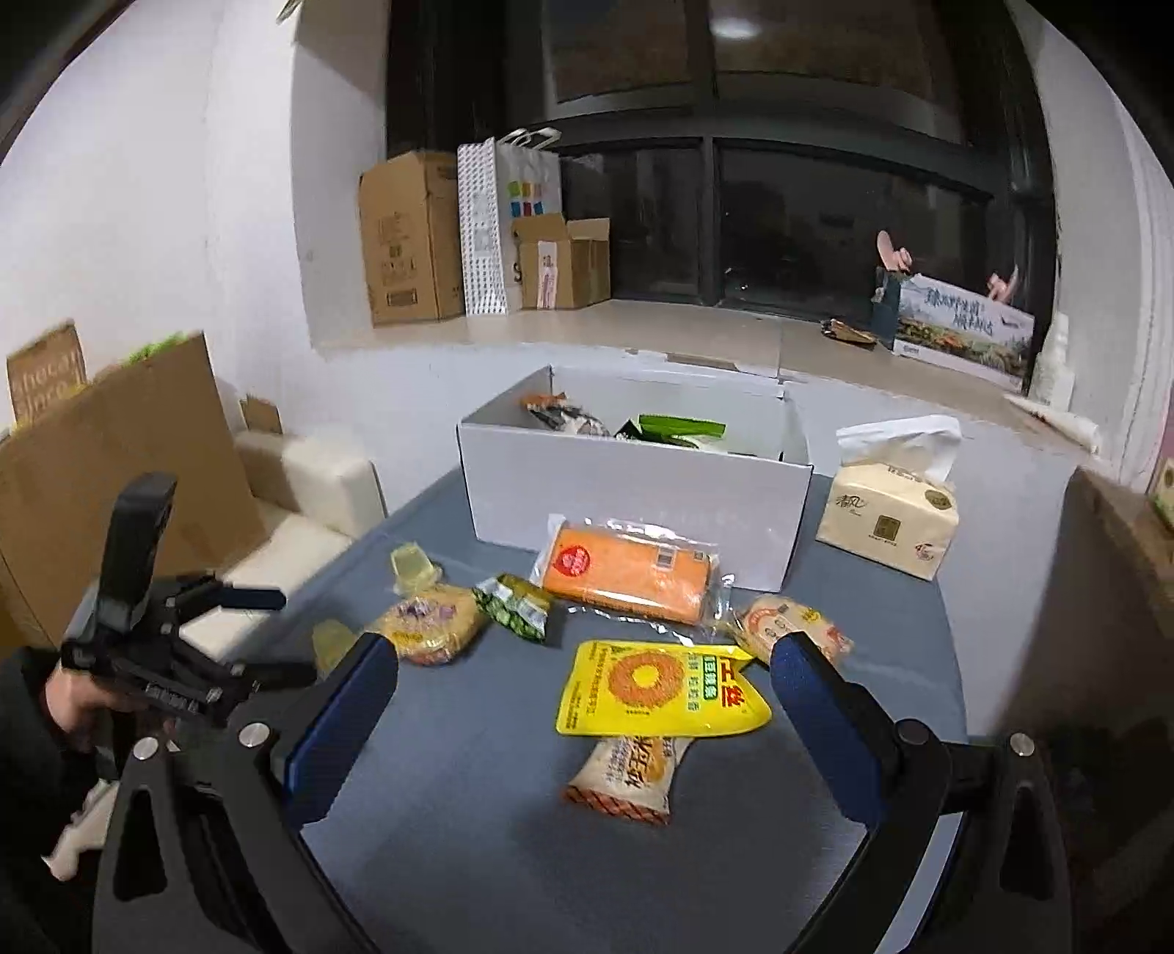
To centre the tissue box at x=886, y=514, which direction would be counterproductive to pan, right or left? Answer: left
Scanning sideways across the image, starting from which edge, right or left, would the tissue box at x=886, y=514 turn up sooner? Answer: right
